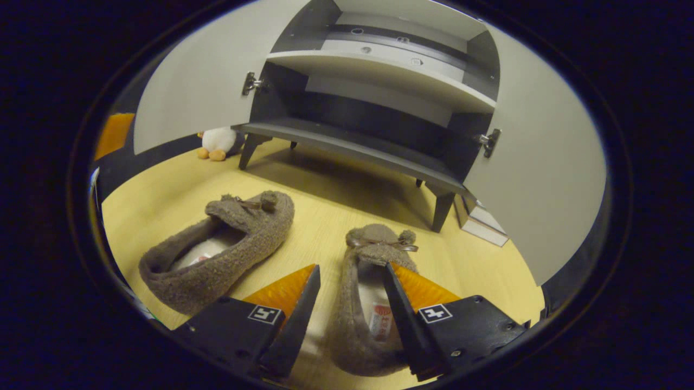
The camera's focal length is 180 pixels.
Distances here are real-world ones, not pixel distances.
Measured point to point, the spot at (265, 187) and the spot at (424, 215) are 0.361 m apart.
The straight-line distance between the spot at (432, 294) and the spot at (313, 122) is 0.522 m.
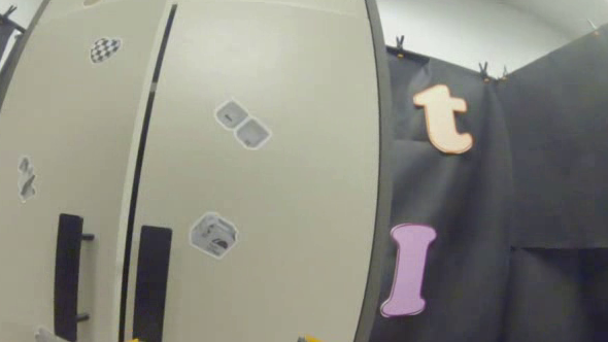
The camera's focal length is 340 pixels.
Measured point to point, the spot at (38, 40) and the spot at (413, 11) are 1.144 m apart.
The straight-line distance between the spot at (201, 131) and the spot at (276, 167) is 0.076 m.
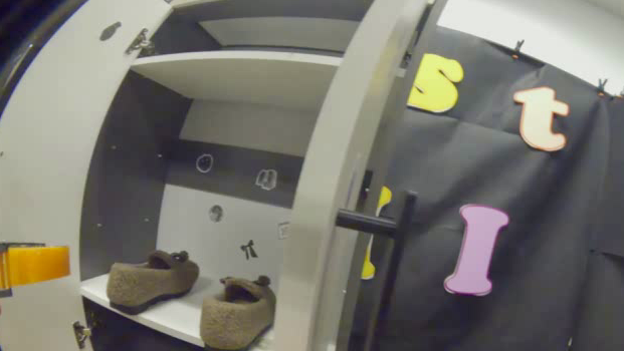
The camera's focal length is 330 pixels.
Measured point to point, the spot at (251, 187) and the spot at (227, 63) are 0.321 m apart.
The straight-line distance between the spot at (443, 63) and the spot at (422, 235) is 0.590 m.
